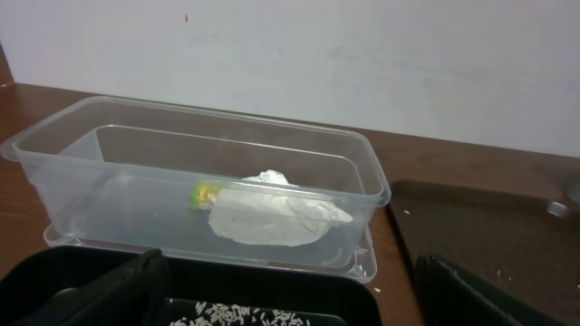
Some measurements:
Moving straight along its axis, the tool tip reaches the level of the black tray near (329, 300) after 4 inches.
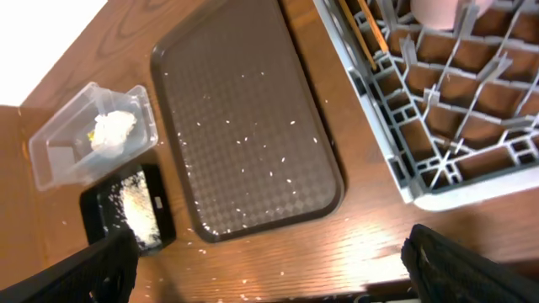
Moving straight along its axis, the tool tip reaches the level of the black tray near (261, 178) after 12 inches.
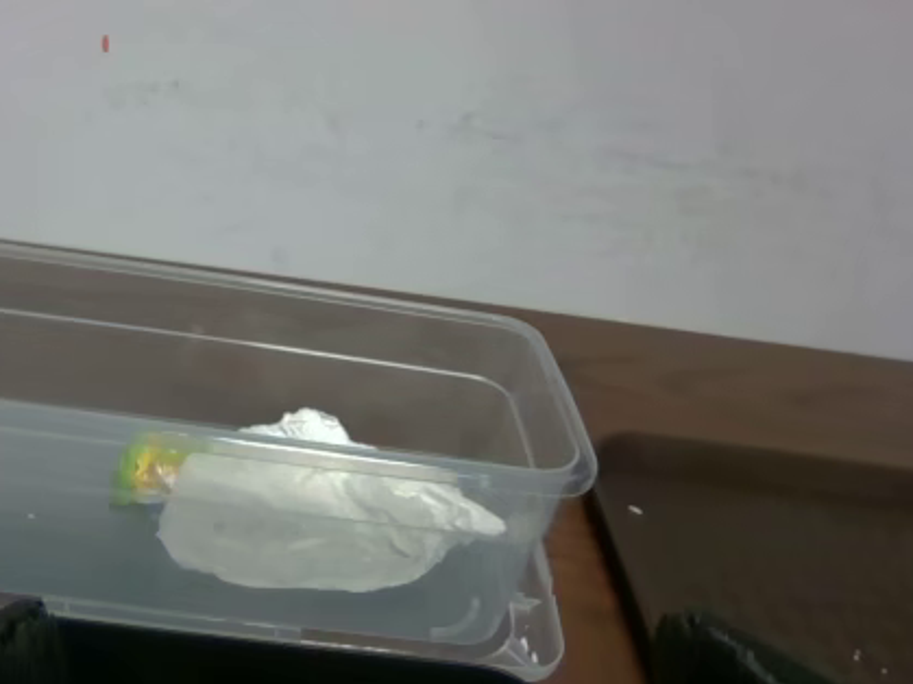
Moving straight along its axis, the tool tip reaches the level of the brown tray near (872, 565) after 9 inches.
